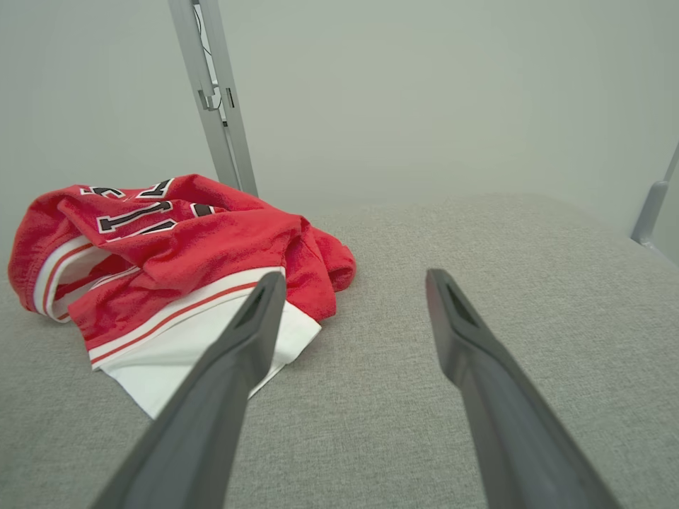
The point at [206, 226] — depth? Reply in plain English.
The z-distance from the camera to the point at [206, 226] is 26.9 centimeters.
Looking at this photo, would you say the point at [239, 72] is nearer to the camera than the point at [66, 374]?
no
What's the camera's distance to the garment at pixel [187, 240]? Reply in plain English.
The depth of the garment at pixel [187, 240] is 26.7 centimeters.
